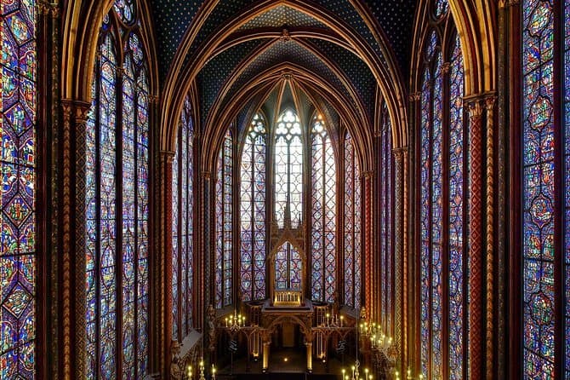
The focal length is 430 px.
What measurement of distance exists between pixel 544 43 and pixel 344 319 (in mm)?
18323

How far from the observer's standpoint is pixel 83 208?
909 centimetres

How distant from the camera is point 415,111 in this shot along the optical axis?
46.5 feet

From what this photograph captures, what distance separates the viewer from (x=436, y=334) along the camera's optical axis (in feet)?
39.7

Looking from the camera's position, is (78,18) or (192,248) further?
(192,248)

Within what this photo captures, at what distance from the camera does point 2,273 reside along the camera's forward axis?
6969mm

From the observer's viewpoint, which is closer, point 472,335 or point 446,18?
point 472,335

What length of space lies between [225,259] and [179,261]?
267 inches

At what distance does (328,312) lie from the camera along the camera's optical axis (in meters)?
23.7

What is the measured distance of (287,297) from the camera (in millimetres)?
22969

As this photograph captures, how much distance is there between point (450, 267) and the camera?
35.5 feet

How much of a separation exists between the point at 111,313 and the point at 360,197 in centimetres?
1425

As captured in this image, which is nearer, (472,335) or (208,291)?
(472,335)

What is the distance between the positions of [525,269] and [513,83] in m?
3.30

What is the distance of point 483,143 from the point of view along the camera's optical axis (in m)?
8.86

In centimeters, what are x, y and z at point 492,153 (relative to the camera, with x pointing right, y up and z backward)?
(401, 70, -838)

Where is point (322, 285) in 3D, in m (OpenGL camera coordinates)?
(2.19, -5.53, -25.05)

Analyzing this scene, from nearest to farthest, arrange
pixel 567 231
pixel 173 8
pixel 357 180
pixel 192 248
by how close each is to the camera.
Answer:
pixel 567 231 < pixel 173 8 < pixel 192 248 < pixel 357 180

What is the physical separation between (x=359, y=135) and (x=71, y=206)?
1569 centimetres

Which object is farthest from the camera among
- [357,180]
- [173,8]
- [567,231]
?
[357,180]

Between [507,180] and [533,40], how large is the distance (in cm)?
242

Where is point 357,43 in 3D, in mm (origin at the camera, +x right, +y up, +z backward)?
(2615, 5245, -15578)

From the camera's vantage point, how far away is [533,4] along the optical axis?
7242 millimetres
